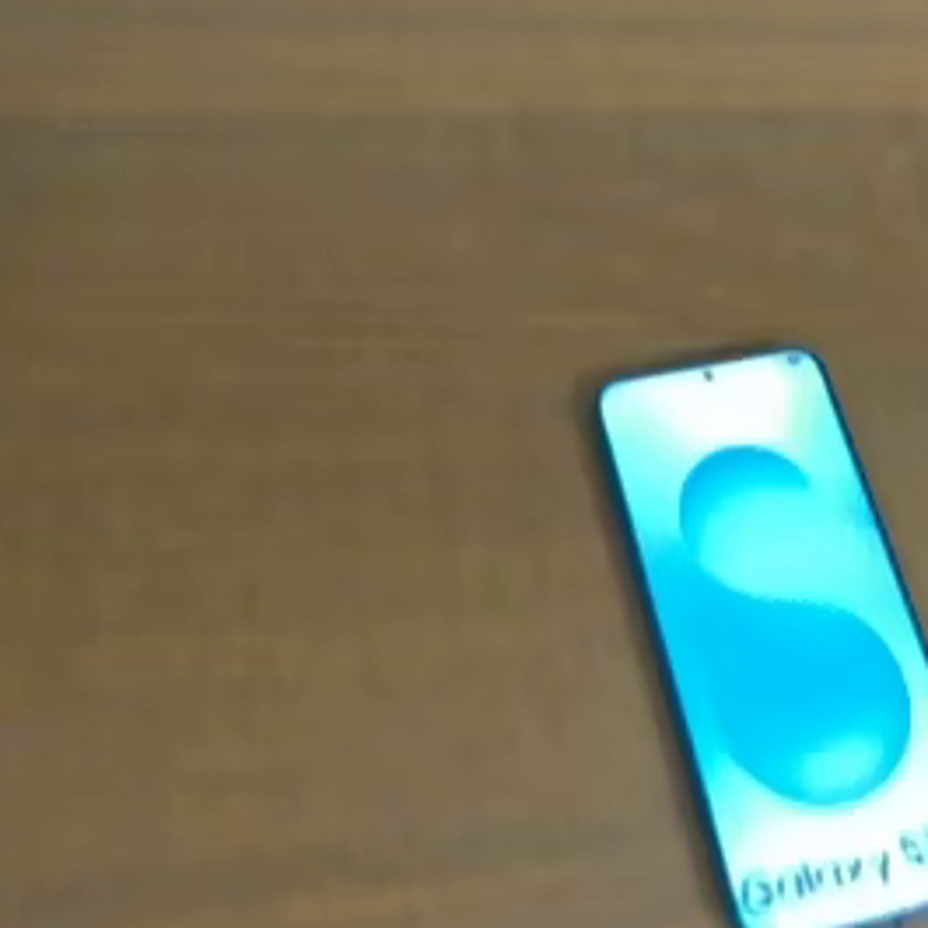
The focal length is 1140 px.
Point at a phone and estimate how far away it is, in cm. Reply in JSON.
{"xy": [856, 842], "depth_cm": 29.7}
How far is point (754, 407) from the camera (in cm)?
35.0
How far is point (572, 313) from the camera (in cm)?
36.9
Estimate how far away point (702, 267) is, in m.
0.38
